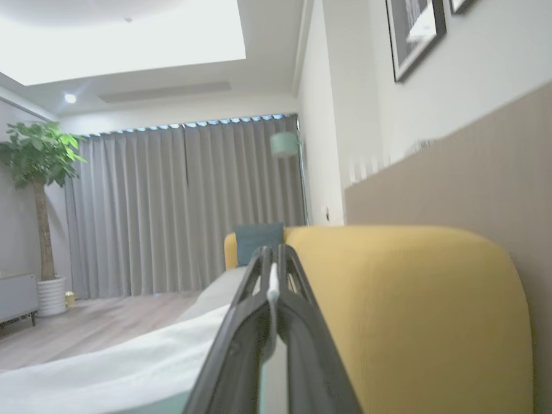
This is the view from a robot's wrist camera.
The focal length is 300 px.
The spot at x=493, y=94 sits 93.8 centimeters from the camera.
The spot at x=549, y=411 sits 44.4 centimeters from the camera.
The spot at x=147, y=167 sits 382.7 centimeters from the camera.
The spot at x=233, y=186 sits 382.5 centimeters from the camera.
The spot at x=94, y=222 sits 375.7 centimeters from the camera.
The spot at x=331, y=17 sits 194.8 centimeters from the camera.
